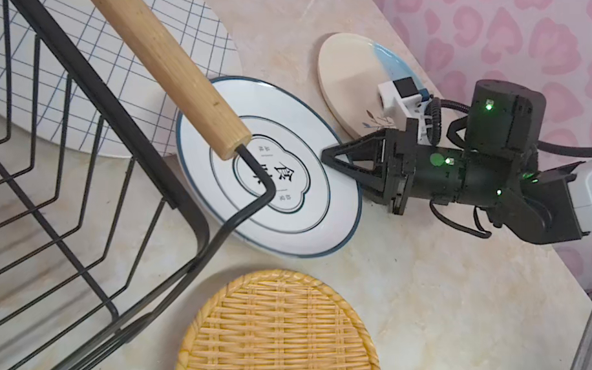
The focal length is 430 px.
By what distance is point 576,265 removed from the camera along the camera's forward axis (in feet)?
2.280

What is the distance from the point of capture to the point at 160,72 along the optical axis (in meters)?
0.210

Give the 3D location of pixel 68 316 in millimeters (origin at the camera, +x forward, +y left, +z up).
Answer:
(321, 153, -85)

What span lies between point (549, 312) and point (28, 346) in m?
0.598

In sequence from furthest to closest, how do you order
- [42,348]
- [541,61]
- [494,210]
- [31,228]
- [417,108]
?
[541,61] → [417,108] → [494,210] → [31,228] → [42,348]

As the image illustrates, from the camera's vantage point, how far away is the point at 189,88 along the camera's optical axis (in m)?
0.207

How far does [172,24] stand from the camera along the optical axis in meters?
0.499

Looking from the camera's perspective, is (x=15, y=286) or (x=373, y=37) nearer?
(x=15, y=286)

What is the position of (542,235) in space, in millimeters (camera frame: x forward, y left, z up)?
(373, -230, -44)

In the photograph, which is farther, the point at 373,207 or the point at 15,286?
the point at 373,207

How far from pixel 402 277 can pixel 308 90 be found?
24.8 cm

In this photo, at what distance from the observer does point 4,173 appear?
0.338 metres

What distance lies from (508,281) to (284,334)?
1.176ft

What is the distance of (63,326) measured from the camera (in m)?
0.316

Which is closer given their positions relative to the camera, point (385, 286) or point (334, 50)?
point (385, 286)

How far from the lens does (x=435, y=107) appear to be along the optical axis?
1.602 feet

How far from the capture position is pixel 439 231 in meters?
0.541

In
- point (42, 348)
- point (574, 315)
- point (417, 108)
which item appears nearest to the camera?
point (42, 348)

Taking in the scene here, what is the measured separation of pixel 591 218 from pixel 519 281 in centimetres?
25.3

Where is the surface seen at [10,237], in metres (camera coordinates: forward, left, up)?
(0.331, 0.194, -0.035)

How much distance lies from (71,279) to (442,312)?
1.192ft

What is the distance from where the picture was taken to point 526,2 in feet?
2.109

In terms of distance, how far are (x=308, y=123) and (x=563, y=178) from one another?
0.268 m
